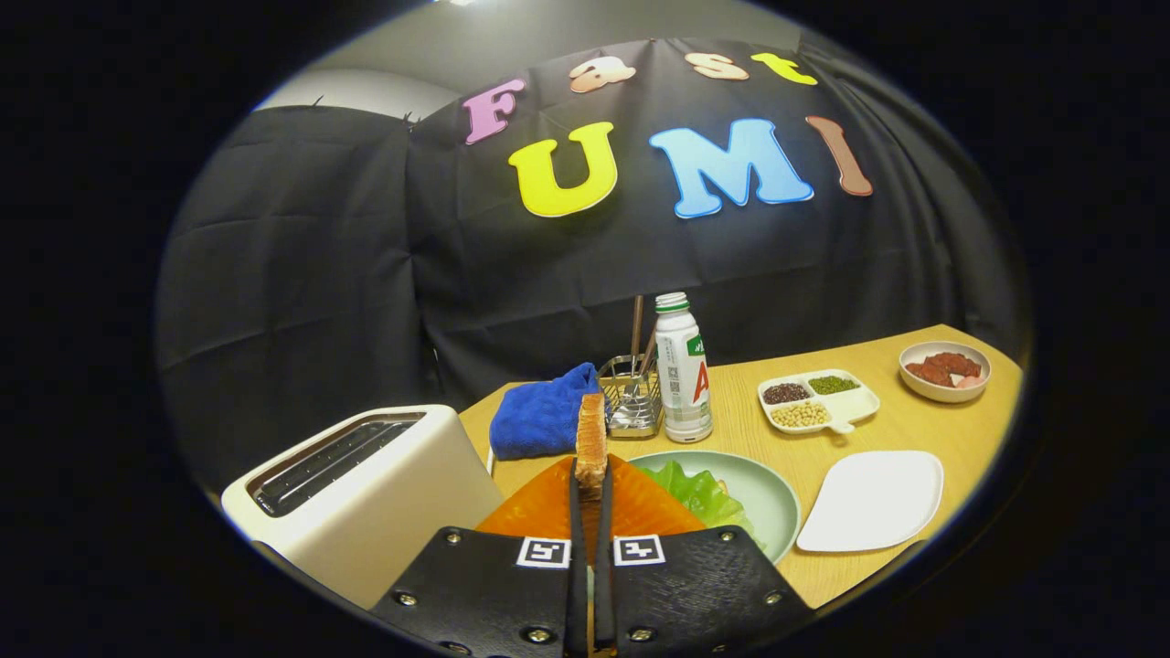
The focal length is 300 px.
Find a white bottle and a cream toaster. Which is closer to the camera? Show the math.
White bottle: pixel (683, 371), depth ≈ 33.0 cm
Cream toaster: pixel (365, 489), depth ≈ 9.3 cm
Depths: 9.3 < 33.0
Closer: cream toaster
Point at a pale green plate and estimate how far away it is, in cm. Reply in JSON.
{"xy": [771, 499], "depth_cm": 18.5}
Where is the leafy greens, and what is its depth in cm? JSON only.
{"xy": [696, 493], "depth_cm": 22.0}
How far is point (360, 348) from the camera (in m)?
0.710
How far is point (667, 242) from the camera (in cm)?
65.4
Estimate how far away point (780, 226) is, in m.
0.554
